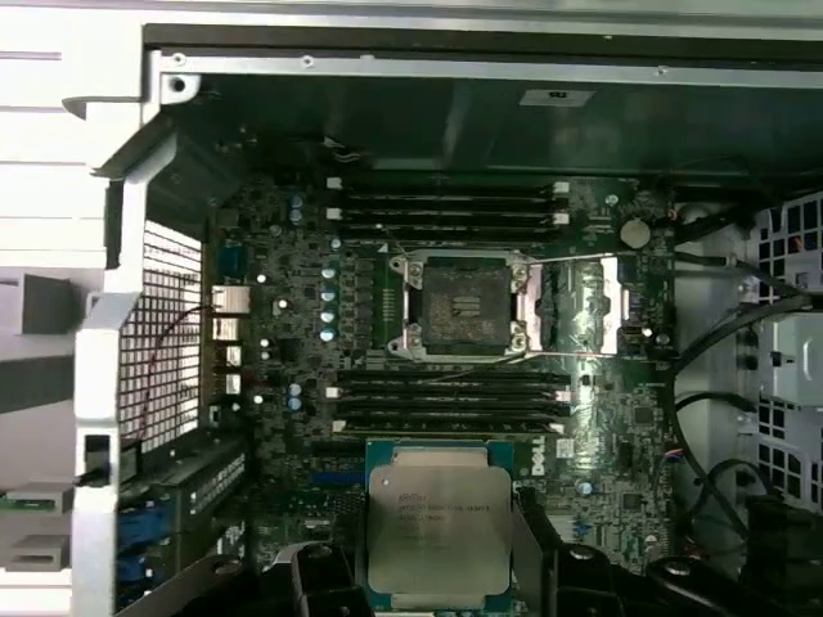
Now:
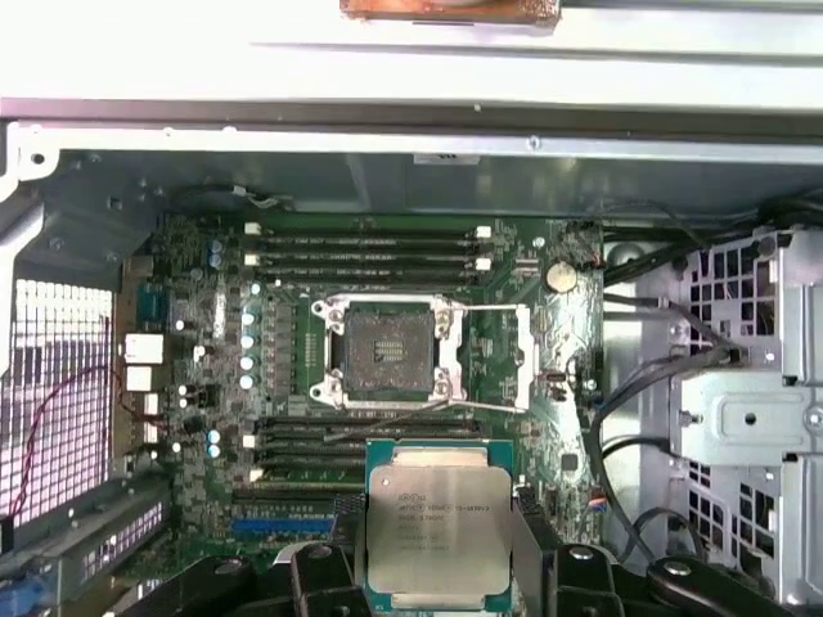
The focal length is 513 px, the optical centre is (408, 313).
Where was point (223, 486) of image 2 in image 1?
[302, 439]
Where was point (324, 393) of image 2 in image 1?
[402, 348]
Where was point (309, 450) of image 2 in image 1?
[387, 403]
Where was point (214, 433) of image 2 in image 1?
[294, 386]
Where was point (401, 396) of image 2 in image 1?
[479, 350]
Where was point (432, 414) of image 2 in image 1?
[508, 368]
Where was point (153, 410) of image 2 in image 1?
[236, 362]
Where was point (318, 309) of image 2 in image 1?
[395, 264]
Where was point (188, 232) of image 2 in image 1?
[266, 188]
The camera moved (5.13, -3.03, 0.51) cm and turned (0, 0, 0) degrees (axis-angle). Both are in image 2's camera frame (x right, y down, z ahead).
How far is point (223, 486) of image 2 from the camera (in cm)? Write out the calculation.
Same point in image 1: (302, 439)
Lens distortion: small
Without the rotation = (302, 439) rotated by (0, 0, 0) degrees = (302, 439)
Parallax in x = 302 - 223 = 79 px
Pixels from centre = 302 - 408 = -106 px
Depth = (focal length * move right - pixels from centre * move ahead) / parallax = (513 * 5.13 - (-106) * 0.51) / 79 = (2631.69 - (-54.06)) / 79 = 2685.75 / 79 = 34.0 cm
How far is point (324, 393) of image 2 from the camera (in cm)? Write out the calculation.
Same point in image 1: (402, 348)
Lens distortion: small
Without the rotation = (402, 348) rotated by (0, 0, 0) degrees = (402, 348)
Parallax in x = 402 - 324 = 78 px
Pixels from centre = 402 - 408 = -6 px
Depth = (focal length * move right - pixels from centre * move ahead) / parallax = (513 * 5.13 - (-6) * 0.51) / 78 = (2631.69 - (-3.06)) / 78 = 2634.75 / 78 = 33.8 cm
